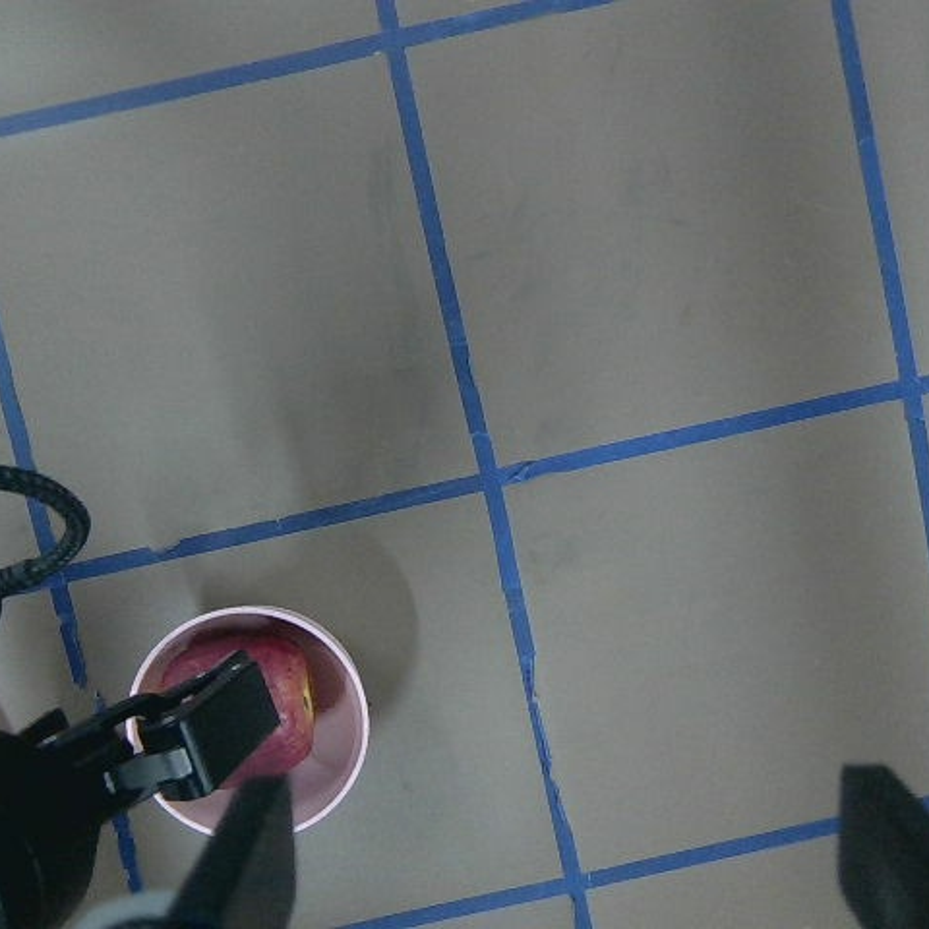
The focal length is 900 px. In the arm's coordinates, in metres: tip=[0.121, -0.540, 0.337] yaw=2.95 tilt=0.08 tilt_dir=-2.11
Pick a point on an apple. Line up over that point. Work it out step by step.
Apple: pixel (281, 659)
Going straight down, the gripper lands at: (504, 555)
Error right in the image ≈ -0.114 m
Error up in the image ≈ -0.043 m
Image right, in the arm's axes = (cos(yaw), sin(yaw)) = (cos(2.95), sin(2.95)) = (-0.982, 0.190)
Image up, in the arm's axes = (-sin(yaw), cos(yaw)) = (-0.190, -0.982)
Move = error right · image right + error up · image up = -0.114 · (-0.982, 0.190) + (-0.043) · (-0.190, -0.982) = (0.120, 0.021) m
Goal = tip + move = (0.121, -0.540) + (0.120, 0.021) = (0.241, -0.519) m
Length of the move = √(0.120² + 0.021²) = 0.122 m
Lined up before moving (within 0.02 m)? 0.122 ≥ 0.02, so no
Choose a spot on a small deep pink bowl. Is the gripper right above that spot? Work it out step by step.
Small deep pink bowl: pixel (324, 779)
Going straight down, the gripper lands at: (504, 555)
Error right in the image ≈ -0.098 m
Error up in the image ≈ -0.112 m
Image right, in the arm's axes = (cos(yaw), sin(yaw)) = (cos(2.95), sin(2.95)) = (-0.982, 0.190)
Image up, in the arm's axes = (-sin(yaw), cos(yaw)) = (-0.190, -0.982)
Move = error right · image right + error up · image up = -0.098 · (-0.982, 0.190) + (-0.112) · (-0.190, -0.982) = (0.118, 0.091) m
Goal = tip + move = (0.121, -0.540) + (0.118, 0.091) = (0.239, -0.449) m
Length of the move = √(0.118² + 0.091²) = 0.149 m
Lined up (within 0.02 m)? 0.149 ≥ 0.02, so no
